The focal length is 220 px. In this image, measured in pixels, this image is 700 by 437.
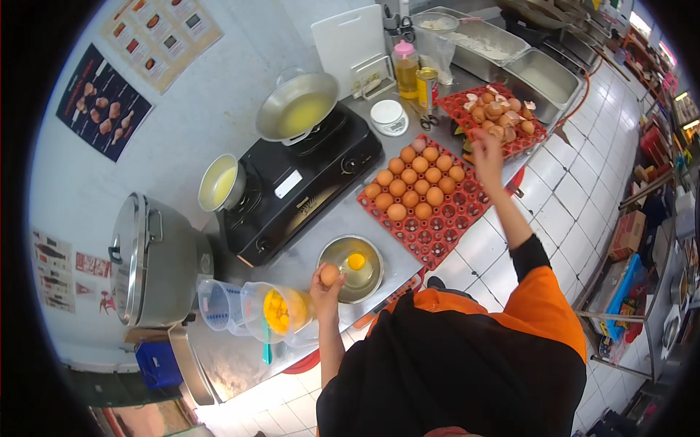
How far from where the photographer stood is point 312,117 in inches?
26.12

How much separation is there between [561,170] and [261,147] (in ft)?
6.488

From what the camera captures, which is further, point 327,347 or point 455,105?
point 455,105

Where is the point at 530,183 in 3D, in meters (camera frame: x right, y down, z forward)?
(1.159, -0.242, 1.323)

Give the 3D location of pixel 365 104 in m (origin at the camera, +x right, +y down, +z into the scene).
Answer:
(-0.023, -0.434, 0.786)

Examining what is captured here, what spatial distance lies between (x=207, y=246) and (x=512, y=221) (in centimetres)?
97.0

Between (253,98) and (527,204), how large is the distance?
174.5 centimetres

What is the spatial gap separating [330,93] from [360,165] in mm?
235

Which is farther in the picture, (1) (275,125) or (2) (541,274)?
(1) (275,125)

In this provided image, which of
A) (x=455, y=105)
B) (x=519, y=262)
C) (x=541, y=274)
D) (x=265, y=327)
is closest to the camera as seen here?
(x=541, y=274)

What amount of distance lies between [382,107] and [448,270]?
108.5 cm

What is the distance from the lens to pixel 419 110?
2.353 feet

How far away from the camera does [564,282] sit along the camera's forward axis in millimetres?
1066

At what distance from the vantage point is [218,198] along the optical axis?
0.618m

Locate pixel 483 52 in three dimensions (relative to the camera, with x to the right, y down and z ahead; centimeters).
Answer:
(53.1, -78.4, 74.5)

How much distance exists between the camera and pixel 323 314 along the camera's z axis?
43.3cm

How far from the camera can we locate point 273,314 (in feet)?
1.695

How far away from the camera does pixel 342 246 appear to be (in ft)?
1.932

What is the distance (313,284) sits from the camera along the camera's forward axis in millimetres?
477

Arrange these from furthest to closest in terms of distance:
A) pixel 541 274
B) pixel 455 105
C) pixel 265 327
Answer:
pixel 455 105 > pixel 265 327 > pixel 541 274

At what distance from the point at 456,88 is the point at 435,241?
0.633 metres

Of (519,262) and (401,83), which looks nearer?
(519,262)

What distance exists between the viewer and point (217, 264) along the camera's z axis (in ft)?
2.410
